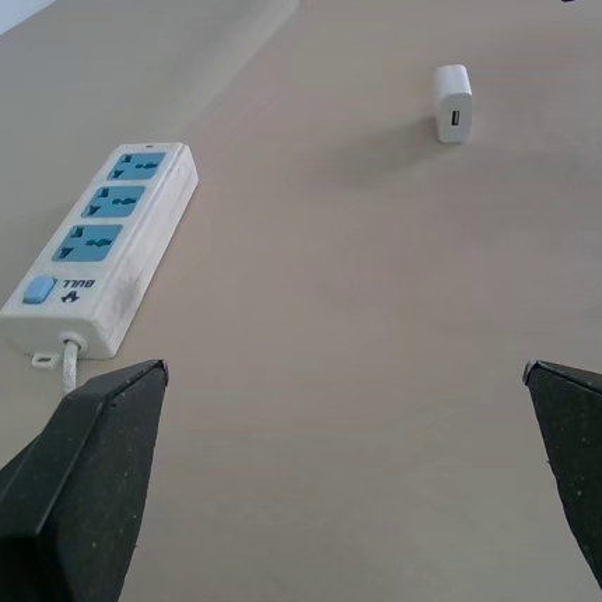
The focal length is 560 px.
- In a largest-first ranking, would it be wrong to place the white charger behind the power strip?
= no
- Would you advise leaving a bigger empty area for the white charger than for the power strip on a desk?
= no
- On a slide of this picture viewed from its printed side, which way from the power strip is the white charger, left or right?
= right
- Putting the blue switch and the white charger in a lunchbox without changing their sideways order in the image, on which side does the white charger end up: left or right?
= right
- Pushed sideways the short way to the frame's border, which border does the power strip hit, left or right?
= left
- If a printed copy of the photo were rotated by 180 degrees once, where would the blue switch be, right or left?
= right
